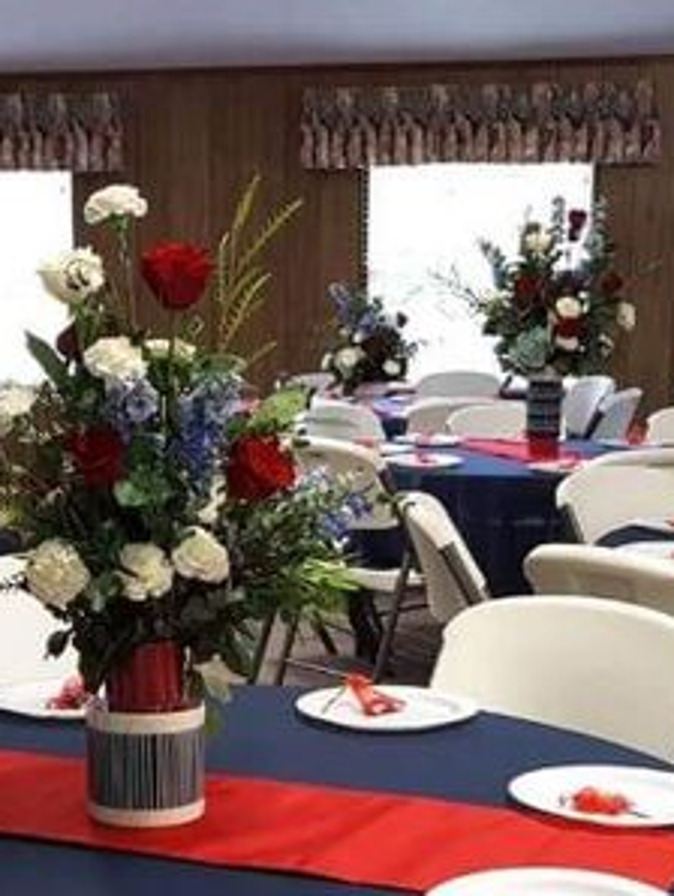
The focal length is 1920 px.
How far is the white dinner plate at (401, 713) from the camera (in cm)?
274.2
